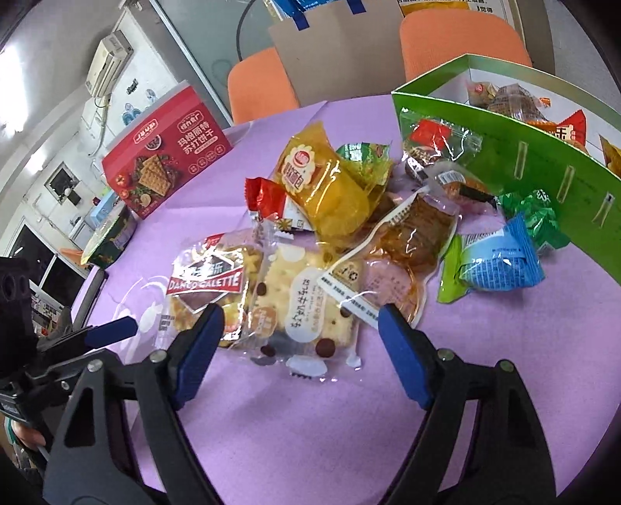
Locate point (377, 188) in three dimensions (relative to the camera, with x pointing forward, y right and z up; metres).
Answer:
(0.152, 0.053, 0.037)

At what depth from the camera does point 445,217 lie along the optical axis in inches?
4.80

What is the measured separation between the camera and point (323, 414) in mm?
105

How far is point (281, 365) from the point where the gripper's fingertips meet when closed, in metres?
0.040

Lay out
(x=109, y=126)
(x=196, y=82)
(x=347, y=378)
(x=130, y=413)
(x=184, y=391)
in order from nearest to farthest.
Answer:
(x=184, y=391)
(x=347, y=378)
(x=130, y=413)
(x=196, y=82)
(x=109, y=126)

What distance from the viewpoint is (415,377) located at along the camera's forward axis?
6.6cm

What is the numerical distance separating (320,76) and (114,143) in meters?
0.612

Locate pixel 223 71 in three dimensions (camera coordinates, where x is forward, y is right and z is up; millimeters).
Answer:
(1012, -417, 953)

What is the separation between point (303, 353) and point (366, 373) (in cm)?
3.7

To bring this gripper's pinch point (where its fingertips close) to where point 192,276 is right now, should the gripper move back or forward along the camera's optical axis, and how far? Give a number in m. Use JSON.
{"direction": "forward", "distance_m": 0.041}

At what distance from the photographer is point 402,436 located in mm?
81

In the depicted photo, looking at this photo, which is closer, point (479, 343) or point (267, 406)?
point (479, 343)

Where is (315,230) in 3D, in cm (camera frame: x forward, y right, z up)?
(14.8, 1.0, 0.8)

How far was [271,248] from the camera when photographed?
0.510ft

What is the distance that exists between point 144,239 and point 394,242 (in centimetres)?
37.7

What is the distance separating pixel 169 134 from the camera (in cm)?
33.7

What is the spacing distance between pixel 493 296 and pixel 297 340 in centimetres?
11.5

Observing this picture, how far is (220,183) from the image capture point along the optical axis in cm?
32.9

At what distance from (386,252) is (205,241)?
0.460 feet

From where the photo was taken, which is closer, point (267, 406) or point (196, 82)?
point (267, 406)

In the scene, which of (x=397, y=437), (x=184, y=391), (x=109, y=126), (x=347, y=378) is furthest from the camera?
(x=109, y=126)

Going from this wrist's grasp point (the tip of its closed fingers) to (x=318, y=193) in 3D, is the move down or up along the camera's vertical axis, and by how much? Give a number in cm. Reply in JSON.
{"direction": "up", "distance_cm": 6.6}

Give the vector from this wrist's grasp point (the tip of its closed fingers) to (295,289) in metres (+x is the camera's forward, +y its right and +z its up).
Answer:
(0.004, -0.003, 0.011)

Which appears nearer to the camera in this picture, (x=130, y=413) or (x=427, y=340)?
(x=427, y=340)

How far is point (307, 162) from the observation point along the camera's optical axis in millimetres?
145

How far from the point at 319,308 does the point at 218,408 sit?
3.96 inches

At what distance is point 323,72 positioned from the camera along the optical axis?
23.66 inches
